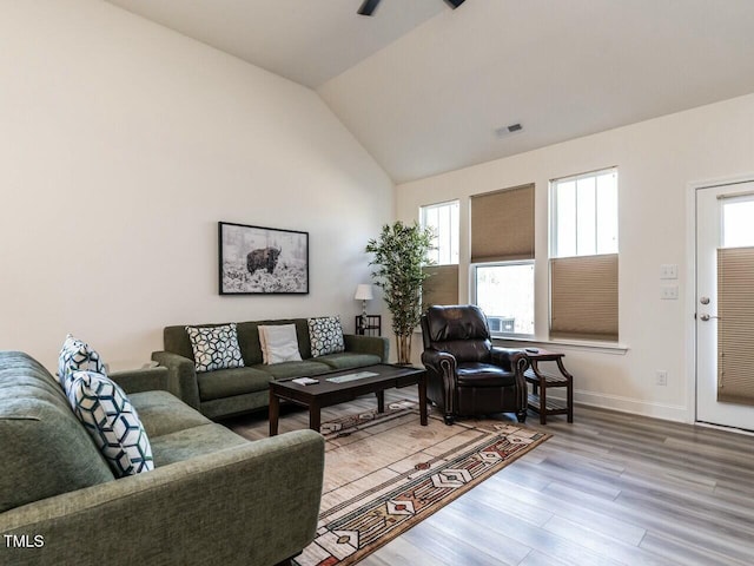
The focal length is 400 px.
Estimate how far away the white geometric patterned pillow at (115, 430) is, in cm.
133.6
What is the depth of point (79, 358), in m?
2.033
